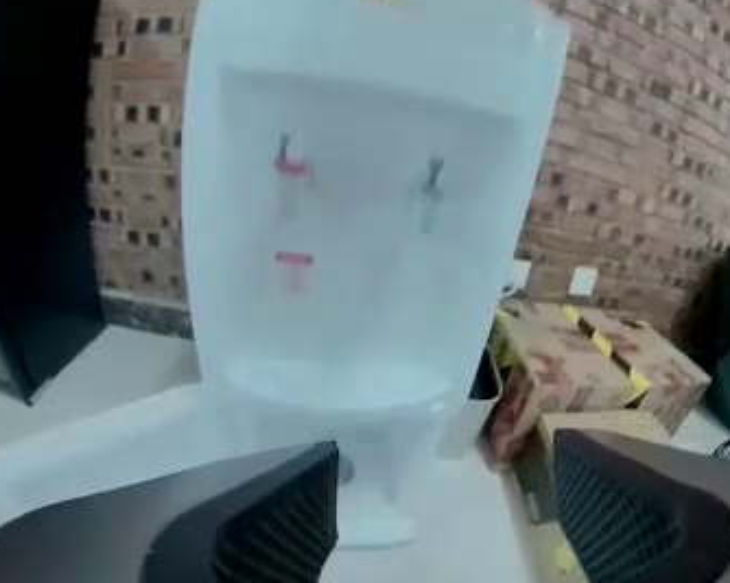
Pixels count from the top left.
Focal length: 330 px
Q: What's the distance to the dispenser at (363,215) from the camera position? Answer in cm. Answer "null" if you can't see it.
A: 25.9
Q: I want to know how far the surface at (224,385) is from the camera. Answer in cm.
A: 33.1
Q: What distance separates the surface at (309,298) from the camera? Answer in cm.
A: 31.8
